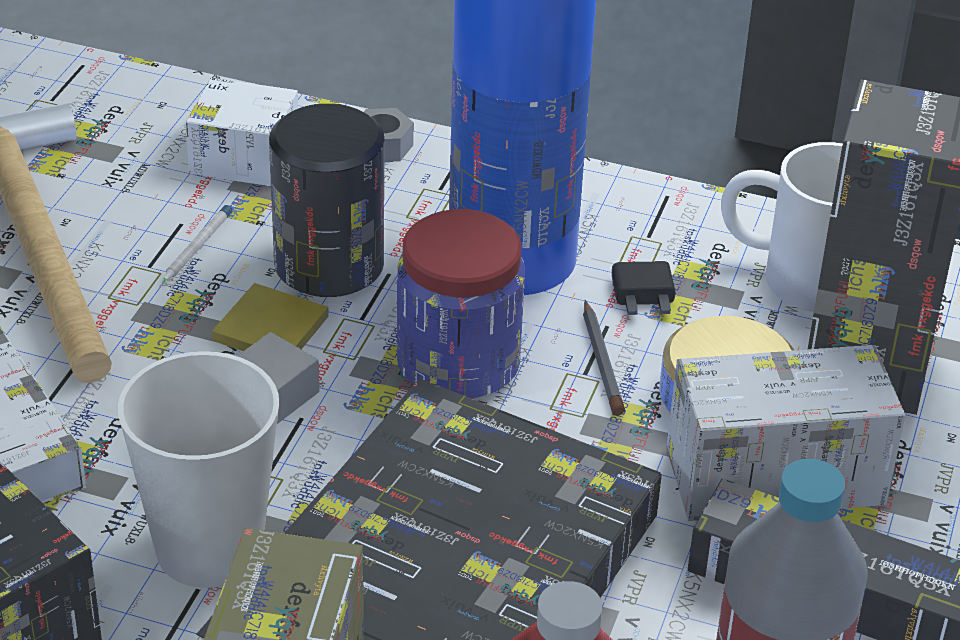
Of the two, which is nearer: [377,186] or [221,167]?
[377,186]

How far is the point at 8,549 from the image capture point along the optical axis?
110.6cm

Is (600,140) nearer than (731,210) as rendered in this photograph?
No

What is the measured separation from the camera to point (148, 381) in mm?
1179

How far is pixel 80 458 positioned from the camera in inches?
49.08

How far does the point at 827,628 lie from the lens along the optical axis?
3.384 feet

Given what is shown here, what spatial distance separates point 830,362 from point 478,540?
240 millimetres

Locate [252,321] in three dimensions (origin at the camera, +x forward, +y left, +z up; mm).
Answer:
(1372, 147, -1)

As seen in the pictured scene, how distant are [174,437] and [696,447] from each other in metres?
0.30

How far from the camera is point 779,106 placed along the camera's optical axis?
3051mm

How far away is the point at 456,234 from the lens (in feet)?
4.27

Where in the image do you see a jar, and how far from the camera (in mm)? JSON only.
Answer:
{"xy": [460, 302], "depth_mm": 1278}

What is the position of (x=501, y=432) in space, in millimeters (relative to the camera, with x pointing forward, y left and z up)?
(1259, -13, -67)

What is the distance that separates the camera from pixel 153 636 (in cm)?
117.6

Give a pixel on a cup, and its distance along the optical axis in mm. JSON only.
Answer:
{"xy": [200, 487], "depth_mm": 1140}

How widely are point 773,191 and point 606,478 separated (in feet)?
6.03

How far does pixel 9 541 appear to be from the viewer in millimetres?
1111

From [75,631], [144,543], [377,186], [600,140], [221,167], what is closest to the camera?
[75,631]

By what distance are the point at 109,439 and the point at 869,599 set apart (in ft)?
1.53
